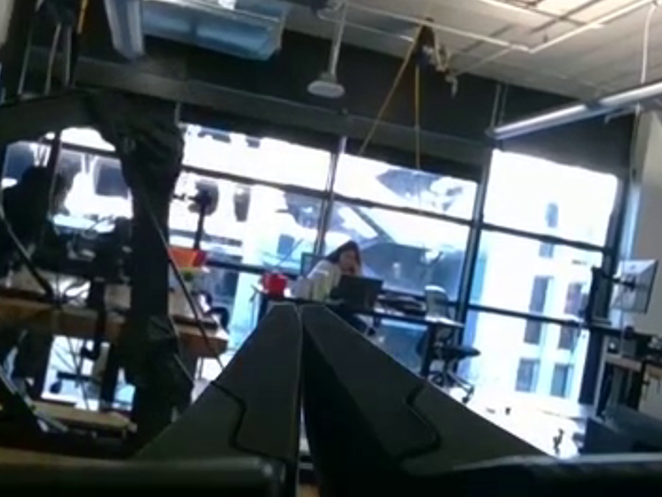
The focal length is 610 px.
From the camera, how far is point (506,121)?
5.04 meters
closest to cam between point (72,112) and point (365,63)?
point (72,112)
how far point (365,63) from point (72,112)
4.46 meters
